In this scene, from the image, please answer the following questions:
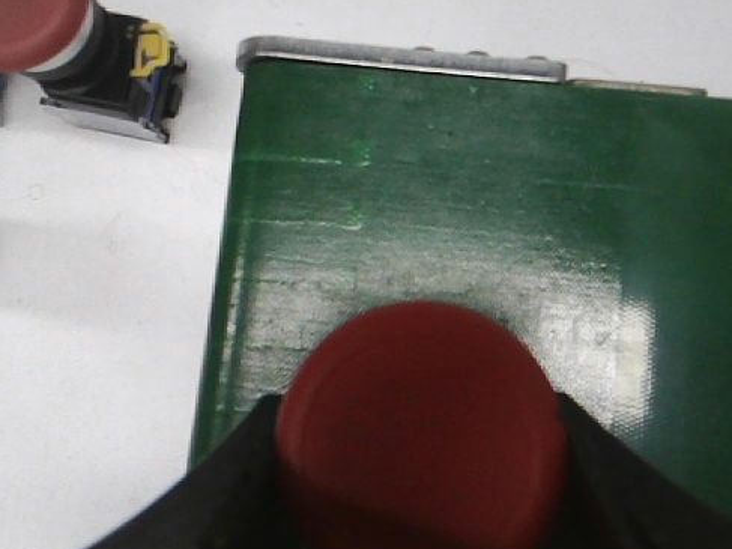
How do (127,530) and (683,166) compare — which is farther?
(683,166)

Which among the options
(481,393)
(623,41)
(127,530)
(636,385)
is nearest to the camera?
(127,530)

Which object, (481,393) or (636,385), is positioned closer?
(481,393)

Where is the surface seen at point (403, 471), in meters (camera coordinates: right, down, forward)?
(0.005, 0.026, 0.098)

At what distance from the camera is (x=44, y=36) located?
18.1 cm

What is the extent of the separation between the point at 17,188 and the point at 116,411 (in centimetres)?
8.3

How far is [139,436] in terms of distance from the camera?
0.802 ft

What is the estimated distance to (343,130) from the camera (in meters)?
0.176

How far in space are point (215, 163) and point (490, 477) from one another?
7.11 inches

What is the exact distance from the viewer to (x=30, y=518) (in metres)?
0.246

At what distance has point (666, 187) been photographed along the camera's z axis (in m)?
0.168

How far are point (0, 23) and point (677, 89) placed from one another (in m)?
0.160

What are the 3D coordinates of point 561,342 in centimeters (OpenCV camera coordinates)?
(4.5, 1.6, 16.7)

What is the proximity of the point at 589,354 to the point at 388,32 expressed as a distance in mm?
137

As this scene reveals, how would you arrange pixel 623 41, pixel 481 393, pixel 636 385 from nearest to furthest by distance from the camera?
pixel 481 393 < pixel 636 385 < pixel 623 41

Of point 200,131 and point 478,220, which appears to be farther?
point 200,131

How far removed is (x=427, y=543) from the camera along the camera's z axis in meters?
0.096

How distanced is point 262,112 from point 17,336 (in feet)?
0.428

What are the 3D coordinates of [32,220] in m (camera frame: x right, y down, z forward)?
(-0.112, -0.018, 0.256)

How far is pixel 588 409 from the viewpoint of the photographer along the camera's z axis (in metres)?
0.165

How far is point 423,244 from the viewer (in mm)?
172

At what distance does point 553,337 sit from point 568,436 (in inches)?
2.58

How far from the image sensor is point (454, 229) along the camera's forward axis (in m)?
0.172
